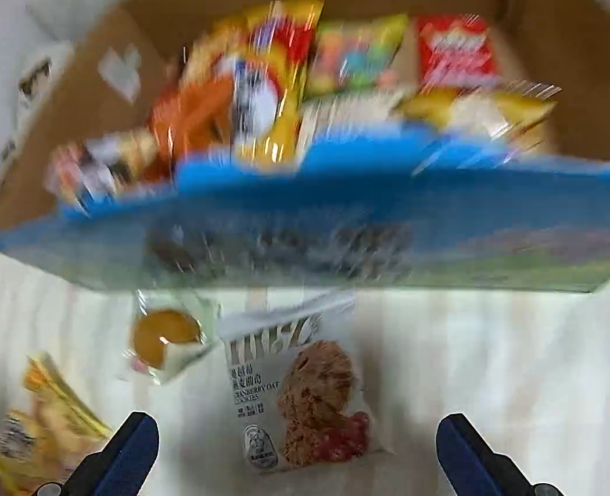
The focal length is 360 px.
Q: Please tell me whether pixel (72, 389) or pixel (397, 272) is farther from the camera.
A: pixel (72, 389)
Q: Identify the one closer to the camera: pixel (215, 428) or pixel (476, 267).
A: pixel (476, 267)
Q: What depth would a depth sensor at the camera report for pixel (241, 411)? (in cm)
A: 17.4 cm
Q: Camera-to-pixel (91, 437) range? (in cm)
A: 18.0 cm
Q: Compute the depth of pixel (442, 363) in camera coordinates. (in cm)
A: 15.9 cm
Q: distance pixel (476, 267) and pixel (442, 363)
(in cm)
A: 5.4 cm
